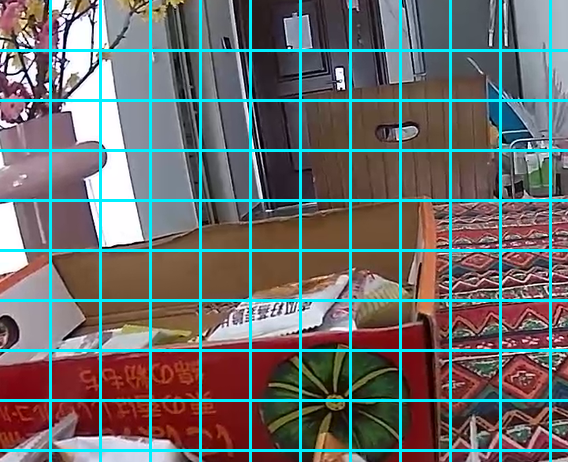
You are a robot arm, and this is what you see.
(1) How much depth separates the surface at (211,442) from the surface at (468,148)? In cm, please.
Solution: 94.7 cm
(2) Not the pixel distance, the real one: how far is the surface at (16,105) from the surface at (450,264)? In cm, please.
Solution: 44.9 cm
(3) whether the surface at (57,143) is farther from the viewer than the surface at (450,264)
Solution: yep
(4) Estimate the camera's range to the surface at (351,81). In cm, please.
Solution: 476.0 cm
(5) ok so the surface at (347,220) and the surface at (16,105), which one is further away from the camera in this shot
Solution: the surface at (16,105)
